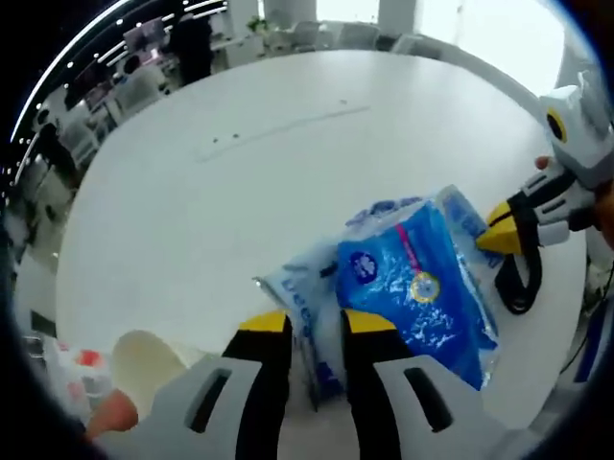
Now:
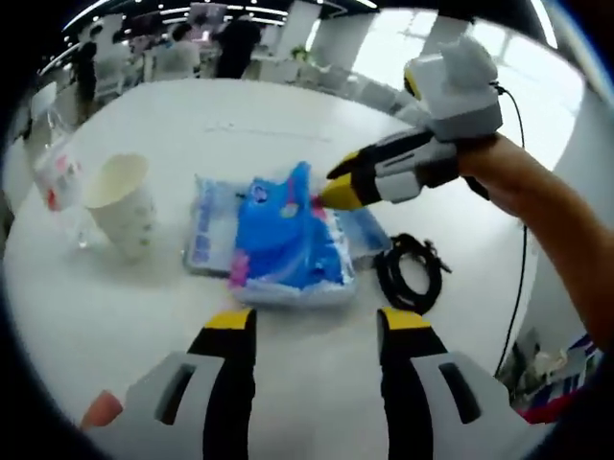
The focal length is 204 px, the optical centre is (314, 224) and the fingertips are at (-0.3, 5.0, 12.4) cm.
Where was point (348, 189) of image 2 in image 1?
[513, 236]
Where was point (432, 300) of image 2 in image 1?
[536, 290]
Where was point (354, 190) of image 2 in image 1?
[518, 237]
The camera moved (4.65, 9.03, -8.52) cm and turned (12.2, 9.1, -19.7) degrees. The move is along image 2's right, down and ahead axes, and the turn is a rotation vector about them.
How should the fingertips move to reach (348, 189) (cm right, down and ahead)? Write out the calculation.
Same point in image 1: (513, 236)
Lens distortion: too large to triangulate
Estimated depth: about 17.1 cm
Right of the camera = (x - centre x) * depth / focal length = (348 - 314) * 17.1 / 204 = 2.9 cm
Down from the camera = (y - centre y) * depth / focal length = (189 - 224) * 17.1 / 204 = -2.9 cm
From the fingertips = (right, down, depth) - fingertips = (2.9, -2.9, 17.1) - (-0.3, 5.0, 12.4) = (3.2, -7.9, 4.7) cm
Would the fingertips close on that exact spot? no
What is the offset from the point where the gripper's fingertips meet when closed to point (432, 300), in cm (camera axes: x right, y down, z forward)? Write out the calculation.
Same point in image 1: (536, 290)
Lens distortion: too large to triangulate
Estimated depth: about 20.9 cm
Right of the camera: about 14.5 cm
Down from the camera: about 9.4 cm
From the fingertips = (right, down, depth) - fingertips = (14.5, 9.4, 20.9) - (-0.3, 5.0, 12.4) = (14.8, 4.4, 8.5) cm
Would the fingertips close on that exact spot? no
